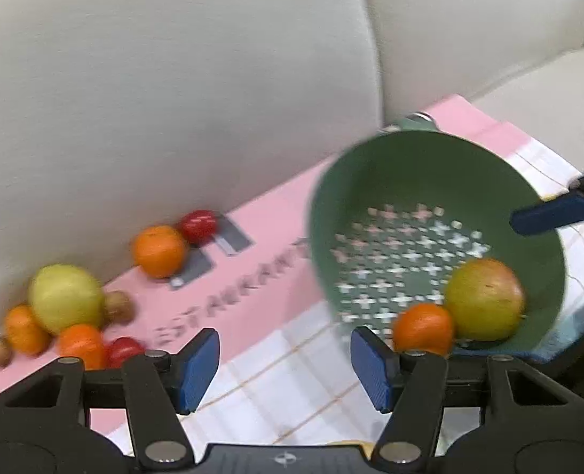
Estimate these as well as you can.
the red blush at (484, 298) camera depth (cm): 24.8
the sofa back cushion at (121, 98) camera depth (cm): 28.4
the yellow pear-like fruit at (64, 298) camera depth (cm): 27.7
